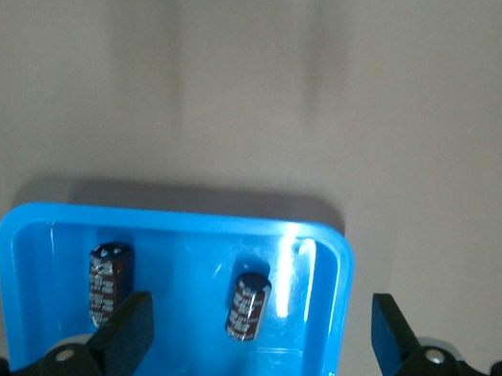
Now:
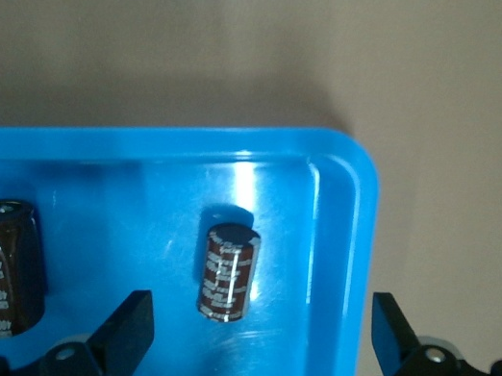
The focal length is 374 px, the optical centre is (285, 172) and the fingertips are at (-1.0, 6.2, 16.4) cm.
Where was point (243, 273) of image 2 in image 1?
[256, 310]
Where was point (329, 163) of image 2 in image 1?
[320, 243]
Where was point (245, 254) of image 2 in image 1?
[259, 297]
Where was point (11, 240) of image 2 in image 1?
[119, 271]
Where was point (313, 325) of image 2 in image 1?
[306, 351]
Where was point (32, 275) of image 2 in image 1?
[126, 292]
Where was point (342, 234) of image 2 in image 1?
[328, 290]
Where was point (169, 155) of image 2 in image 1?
[213, 230]
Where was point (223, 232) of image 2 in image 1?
[247, 279]
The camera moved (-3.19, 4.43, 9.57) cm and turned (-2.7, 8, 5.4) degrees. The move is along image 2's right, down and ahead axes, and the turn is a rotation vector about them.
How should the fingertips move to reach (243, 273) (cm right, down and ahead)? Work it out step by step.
Match in image 1: (256, 310)
Lens distortion: small
With the camera's turn undone = (256, 310) rotated by (2.7, -8, -5.4) degrees = (216, 297)
Shift in x = 216 - 243 = -27 px
Pixels from centre = 216 - 285 = -69 px
Depth = (focal length * move right - pixels from centre * move ahead) / shift = (374 * (-3.19) - (-69) * 9.57) / (-27) = (-1193.06 - (-660.33)) / (-27) = -532.73 / (-27) = 19.7 cm
Right of the camera = (x - centre x) * depth / focal length = (243 - 285) * 19.7 / 374 = -2.2 cm
Down from the camera = (y - centre y) * depth / focal length = (273 - 172) * 19.7 / 374 = 5.3 cm
From the fingertips = (right, down, depth) - fingertips = (-2.2, 5.3, 19.7) - (-1.0, 6.2, 16.4) = (-1.2, -0.9, 3.3) cm
If I closed now, would that point be between the fingertips? no
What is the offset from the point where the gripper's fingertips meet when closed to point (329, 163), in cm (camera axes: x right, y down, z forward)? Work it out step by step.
Match in image 1: (320, 243)
Lens distortion: small
With the camera's turn undone = (320, 243) rotated by (2.7, -8, -5.4) degrees = (273, 224)
Shift in y = 224 - 163 = 61 px
Pixels from centre = 224 - 172 = 52 px
Depth = (focal length * move down - pixels from centre * move ahead) / shift = (374 * 4.43 - 52 * 9.57) / 61 = (1656.82 - 497.64) / 61 = 1159.18 / 61 = 19.0 cm
Right of the camera = (x - centre x) * depth / focal length = (329 - 285) * 19.0 / 374 = 2.2 cm
Down from the camera = (y - centre y) * depth / focal length = (163 - 172) * 19.0 / 374 = -0.5 cm
From the fingertips = (right, down, depth) - fingertips = (2.2, -0.5, 19.0) - (-1.0, 6.2, 16.4) = (3.2, -6.7, 2.6) cm
If I closed now, would that point be between the fingertips? no
